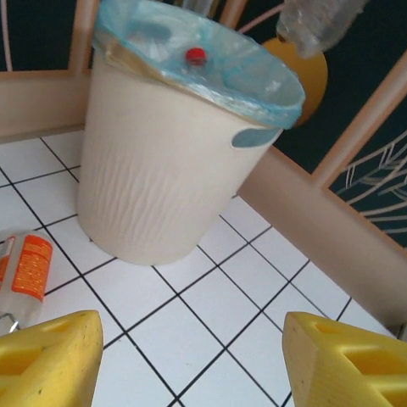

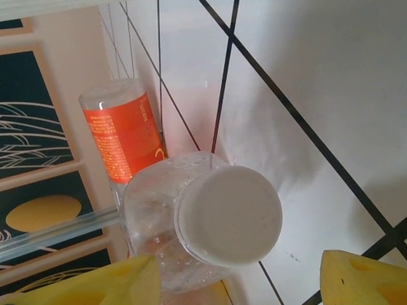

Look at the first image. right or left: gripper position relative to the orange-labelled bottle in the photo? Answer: right
